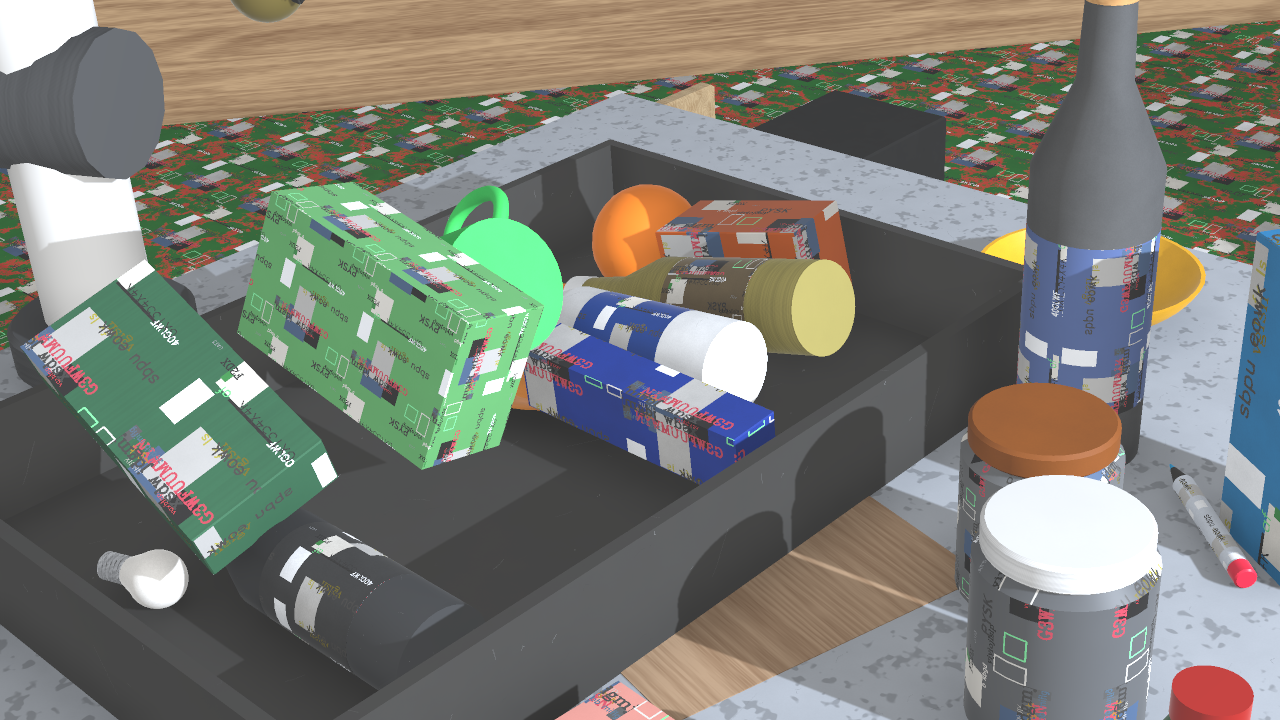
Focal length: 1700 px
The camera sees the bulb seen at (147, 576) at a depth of 93.4 cm.
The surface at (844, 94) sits 344.8 cm from the camera.
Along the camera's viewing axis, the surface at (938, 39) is 435.5 cm out.
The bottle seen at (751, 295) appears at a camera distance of 105.3 cm.
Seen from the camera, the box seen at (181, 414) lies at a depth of 91.3 cm.
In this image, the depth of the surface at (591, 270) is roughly 130.8 cm.
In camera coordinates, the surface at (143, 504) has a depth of 104.9 cm.
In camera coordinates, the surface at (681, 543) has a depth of 89.2 cm.
